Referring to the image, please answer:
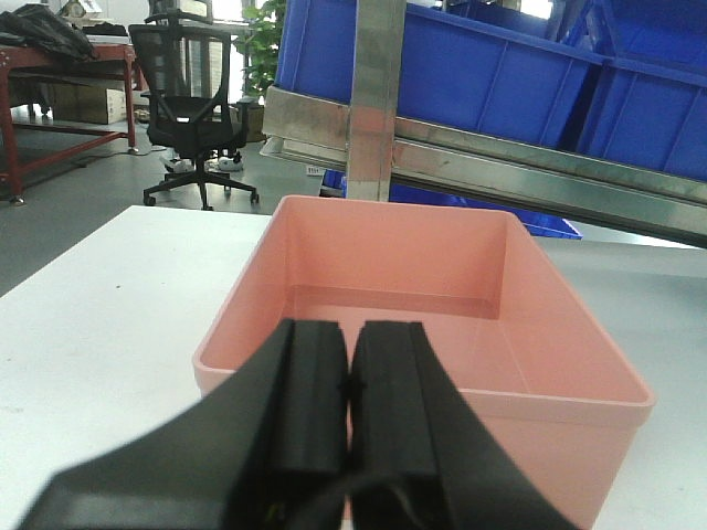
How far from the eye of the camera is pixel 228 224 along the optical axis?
72.2cm

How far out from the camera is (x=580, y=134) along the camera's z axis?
2.734ft

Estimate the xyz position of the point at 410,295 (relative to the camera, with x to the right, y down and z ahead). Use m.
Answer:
(0.071, 0.055, 0.564)

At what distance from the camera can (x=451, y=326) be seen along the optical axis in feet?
1.68

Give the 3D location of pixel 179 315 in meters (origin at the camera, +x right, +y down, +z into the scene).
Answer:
(-0.148, 0.067, 0.501)

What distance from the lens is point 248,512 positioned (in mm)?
64

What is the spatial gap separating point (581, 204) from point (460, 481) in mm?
827

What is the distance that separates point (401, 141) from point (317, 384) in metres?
0.69

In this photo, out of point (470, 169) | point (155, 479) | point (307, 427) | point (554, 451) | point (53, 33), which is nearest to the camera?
point (155, 479)

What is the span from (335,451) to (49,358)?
421 millimetres

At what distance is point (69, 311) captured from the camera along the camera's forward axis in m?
0.49

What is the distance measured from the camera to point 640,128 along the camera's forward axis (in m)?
0.81

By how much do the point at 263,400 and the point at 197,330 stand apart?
0.42 m

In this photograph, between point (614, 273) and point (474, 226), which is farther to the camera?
point (614, 273)

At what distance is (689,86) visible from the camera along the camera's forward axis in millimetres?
782

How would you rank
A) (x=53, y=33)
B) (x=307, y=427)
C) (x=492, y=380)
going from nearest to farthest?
1. (x=307, y=427)
2. (x=492, y=380)
3. (x=53, y=33)

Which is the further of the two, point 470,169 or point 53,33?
point 53,33

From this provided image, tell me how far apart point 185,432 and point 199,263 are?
1.804 ft

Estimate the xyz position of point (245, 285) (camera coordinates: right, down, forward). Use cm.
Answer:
(-6.4, 2.9, 36.8)

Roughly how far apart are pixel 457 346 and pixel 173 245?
34.9 cm

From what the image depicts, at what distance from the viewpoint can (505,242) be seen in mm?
544

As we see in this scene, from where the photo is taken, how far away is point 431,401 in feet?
0.28

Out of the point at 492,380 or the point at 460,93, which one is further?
the point at 460,93
